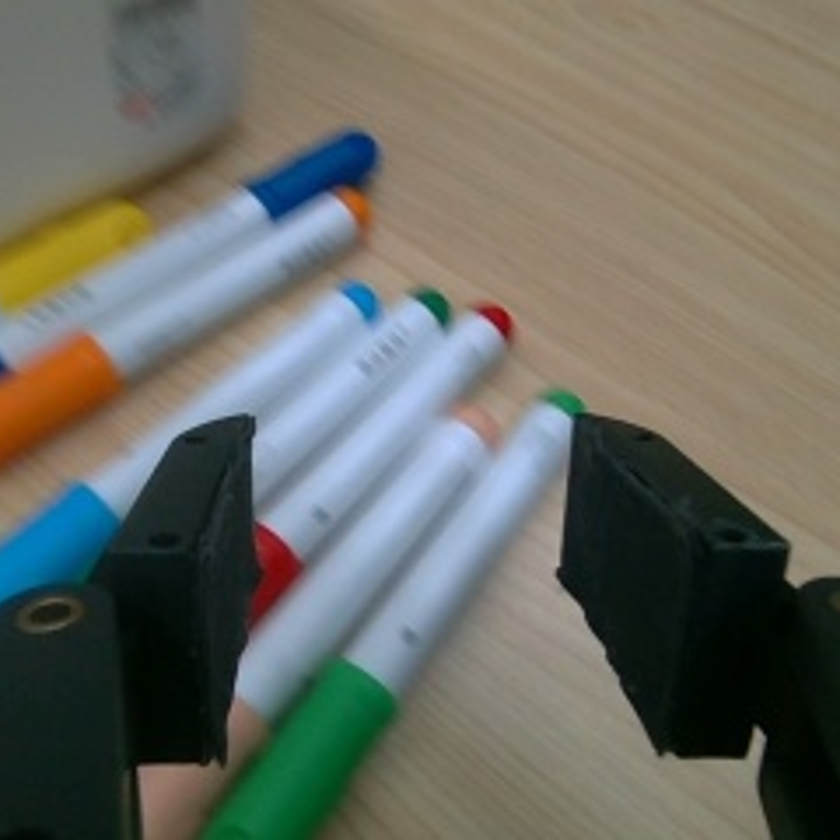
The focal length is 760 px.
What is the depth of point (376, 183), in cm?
24.1
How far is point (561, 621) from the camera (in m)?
0.18
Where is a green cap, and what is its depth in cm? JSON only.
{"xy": [281, 803], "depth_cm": 13.8}
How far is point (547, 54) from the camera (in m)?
0.28
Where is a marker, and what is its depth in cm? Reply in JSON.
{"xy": [337, 166], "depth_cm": 22.2}
